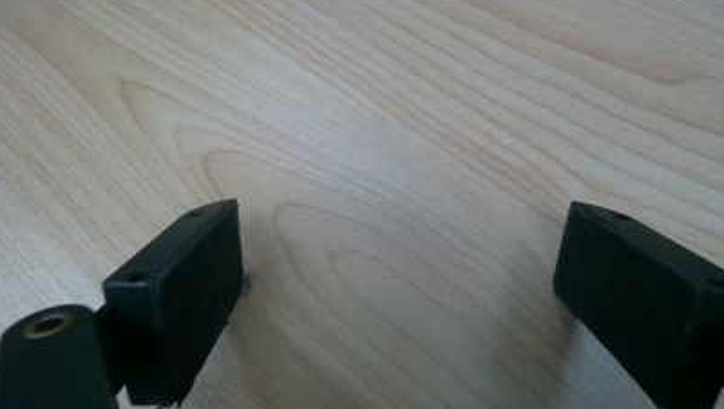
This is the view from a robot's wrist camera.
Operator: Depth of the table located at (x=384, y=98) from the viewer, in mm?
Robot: 130 mm
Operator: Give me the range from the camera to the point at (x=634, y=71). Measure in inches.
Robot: 5.3 in
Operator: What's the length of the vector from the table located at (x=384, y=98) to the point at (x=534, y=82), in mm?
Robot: 52 mm
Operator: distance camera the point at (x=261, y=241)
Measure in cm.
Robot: 10.7 cm
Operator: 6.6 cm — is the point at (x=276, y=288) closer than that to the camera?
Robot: no
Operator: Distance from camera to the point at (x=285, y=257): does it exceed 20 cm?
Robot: no
